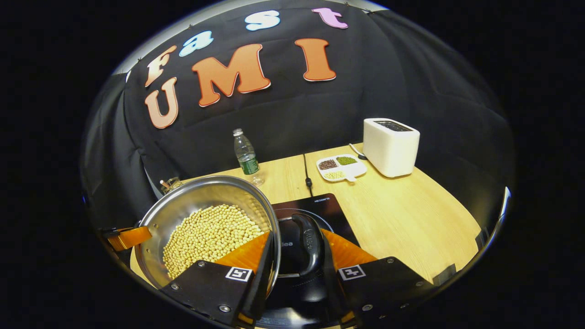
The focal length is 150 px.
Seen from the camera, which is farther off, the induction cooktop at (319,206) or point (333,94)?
point (333,94)
